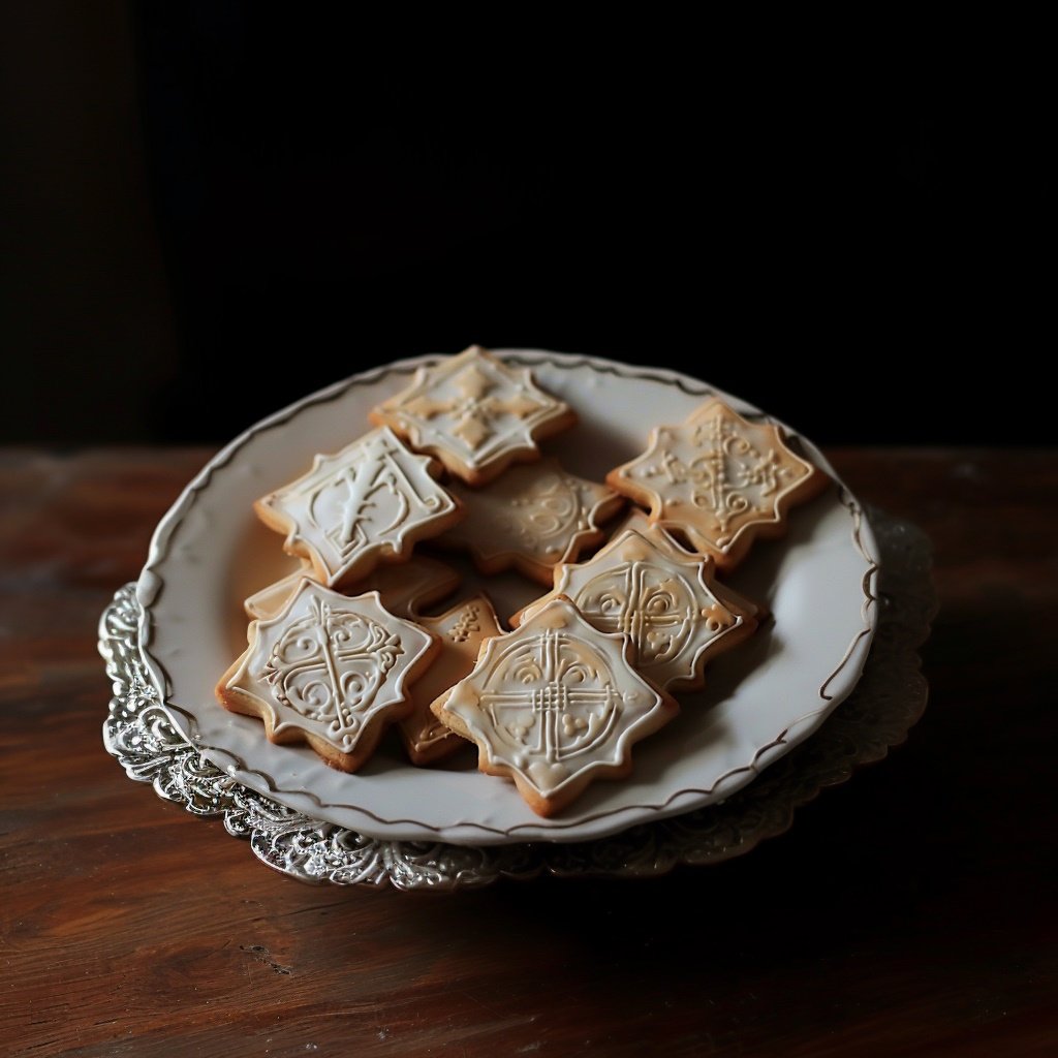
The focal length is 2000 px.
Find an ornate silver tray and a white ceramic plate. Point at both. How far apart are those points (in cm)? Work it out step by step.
Ornate silver tray: at (614, 852), depth: about 63.5 cm
White ceramic plate: at (460, 795), depth: about 64.2 cm
Gap in the image plane: about 5.2 cm
Depth gap = 64.2 - 63.5 = 0.7 cm
Straight-line distance = sqrt(gap in the image plane^2 + depth gap^2) = sqrt(5.2^2 + 0.7^2) = 5.2 cm
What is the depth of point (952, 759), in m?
0.712
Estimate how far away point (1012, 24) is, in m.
0.879
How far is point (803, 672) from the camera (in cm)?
67.6
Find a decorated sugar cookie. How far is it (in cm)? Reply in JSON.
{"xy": [653, 608], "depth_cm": 69.4}
